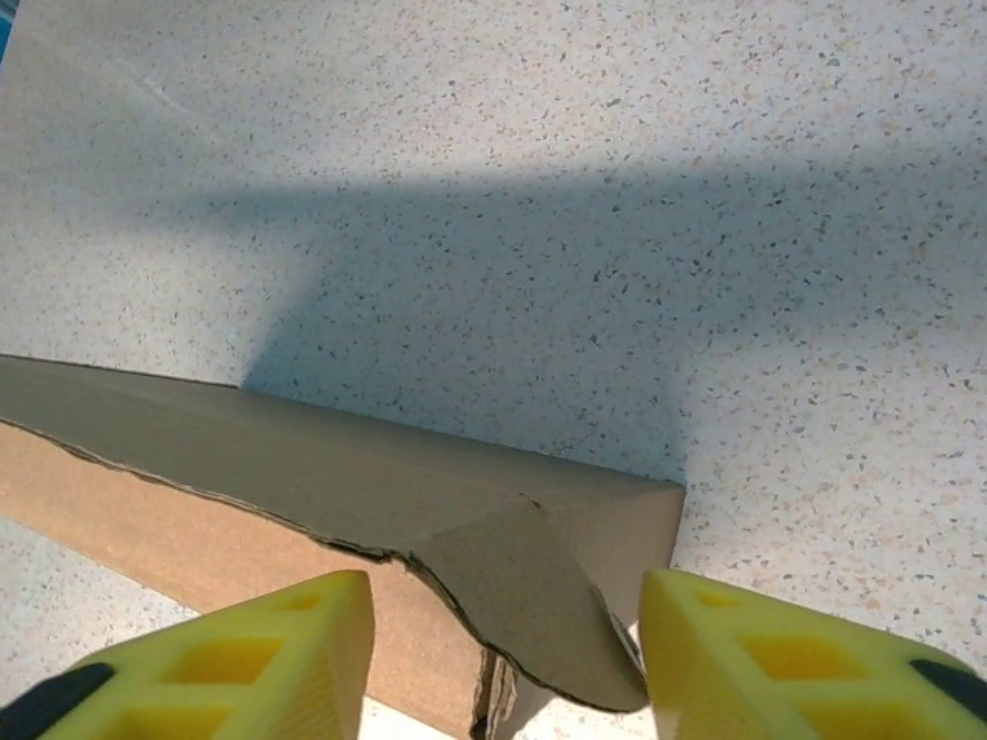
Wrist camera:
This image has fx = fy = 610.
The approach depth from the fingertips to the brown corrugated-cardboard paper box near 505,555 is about 10mm.
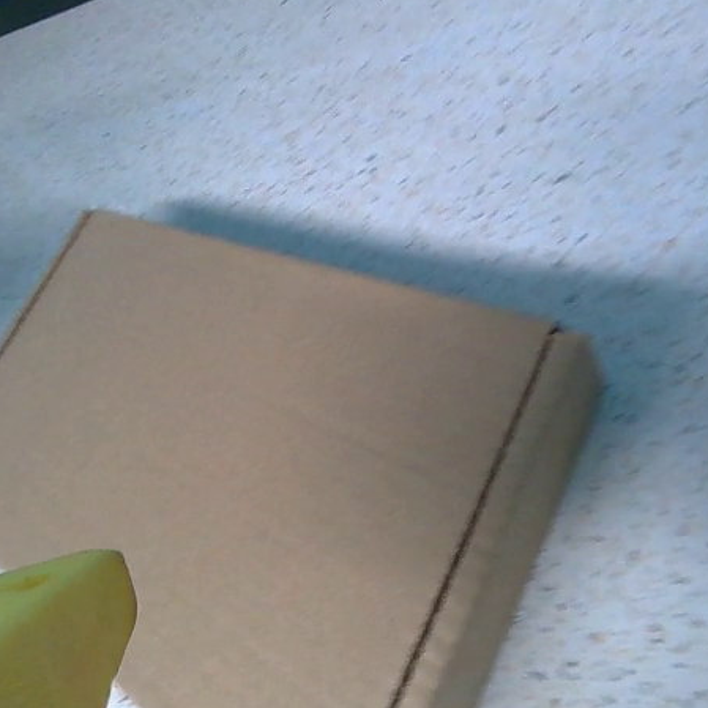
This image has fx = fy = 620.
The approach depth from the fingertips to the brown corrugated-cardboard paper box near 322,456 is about 98mm.
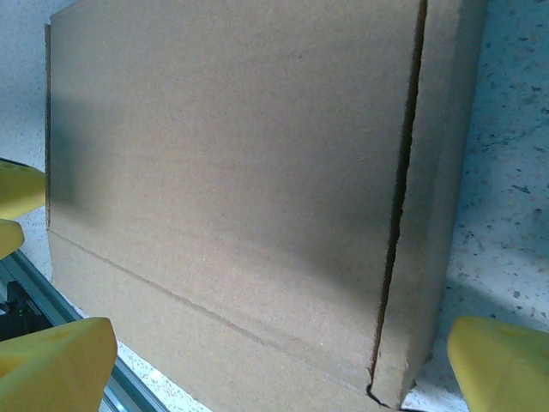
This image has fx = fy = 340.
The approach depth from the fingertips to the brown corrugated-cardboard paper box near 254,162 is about 52mm.
